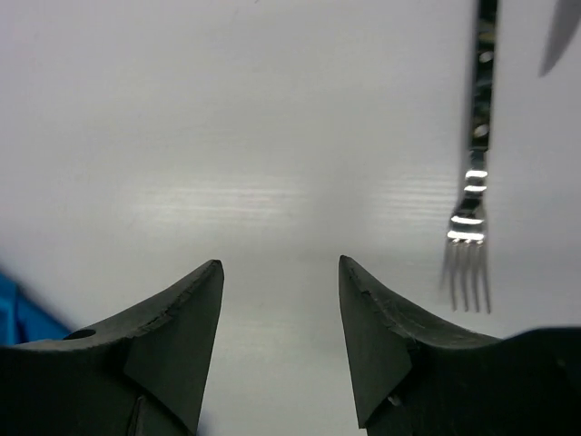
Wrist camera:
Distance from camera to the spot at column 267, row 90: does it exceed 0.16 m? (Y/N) Y.
